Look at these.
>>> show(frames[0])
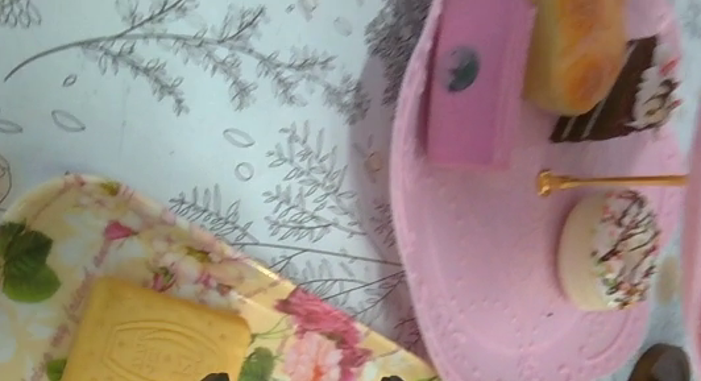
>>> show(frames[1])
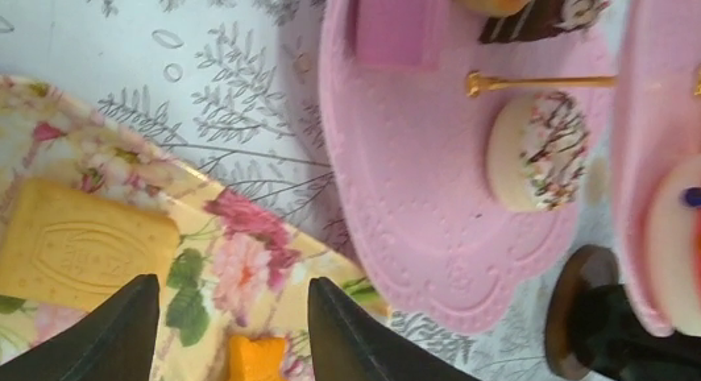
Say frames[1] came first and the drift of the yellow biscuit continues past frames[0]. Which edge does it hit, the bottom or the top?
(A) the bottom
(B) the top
A
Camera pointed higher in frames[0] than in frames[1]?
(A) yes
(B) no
A
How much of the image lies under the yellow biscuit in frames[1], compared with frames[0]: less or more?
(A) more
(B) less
A
